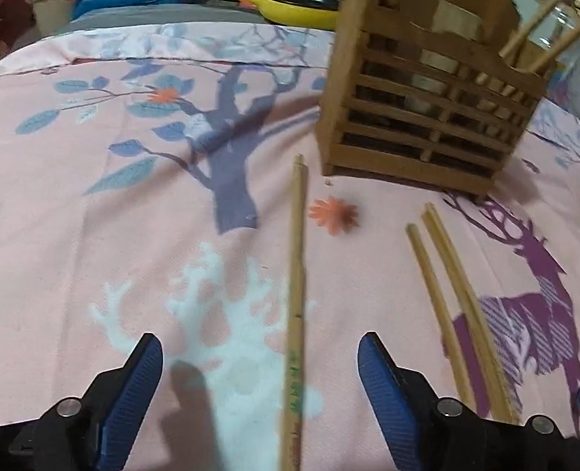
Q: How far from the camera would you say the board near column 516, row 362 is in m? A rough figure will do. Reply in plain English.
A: I can't tell, because I don't see any board.
